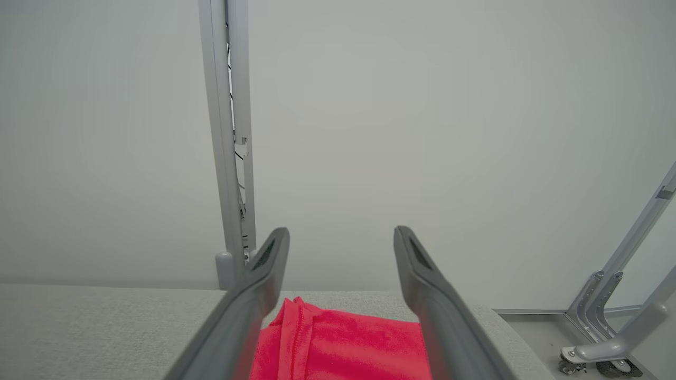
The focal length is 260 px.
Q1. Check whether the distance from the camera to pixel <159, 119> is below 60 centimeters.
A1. Yes.

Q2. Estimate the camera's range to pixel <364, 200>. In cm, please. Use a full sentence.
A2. Pixel <364, 200> appears at a camera distance of 58.6 centimeters.

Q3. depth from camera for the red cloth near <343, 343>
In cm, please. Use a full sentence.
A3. The red cloth near <343, 343> has a depth from the camera of 26.1 centimeters.

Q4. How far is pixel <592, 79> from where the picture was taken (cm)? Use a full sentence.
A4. The z-distance from the camera to pixel <592, 79> is 48.9 centimeters.

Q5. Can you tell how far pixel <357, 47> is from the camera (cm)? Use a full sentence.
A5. From the lens, pixel <357, 47> is about 45.3 centimeters away.

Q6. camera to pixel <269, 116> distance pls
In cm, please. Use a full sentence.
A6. Pixel <269, 116> appears at a camera distance of 49.5 centimeters.

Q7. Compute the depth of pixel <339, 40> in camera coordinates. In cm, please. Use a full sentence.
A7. The camera is separated from pixel <339, 40> by 44.7 centimeters.

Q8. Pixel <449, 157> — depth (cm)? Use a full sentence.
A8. Pixel <449, 157> sits 55.1 centimeters from the camera.

